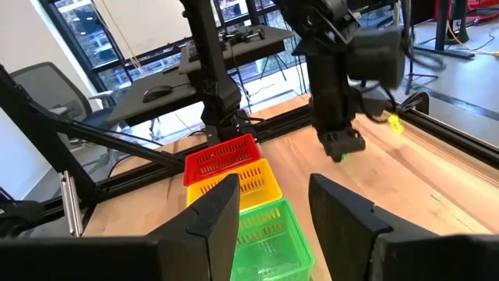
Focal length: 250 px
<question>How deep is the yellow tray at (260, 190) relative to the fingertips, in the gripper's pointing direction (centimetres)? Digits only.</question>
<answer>31.4</answer>
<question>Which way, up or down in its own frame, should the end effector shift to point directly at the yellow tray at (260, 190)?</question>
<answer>down</answer>
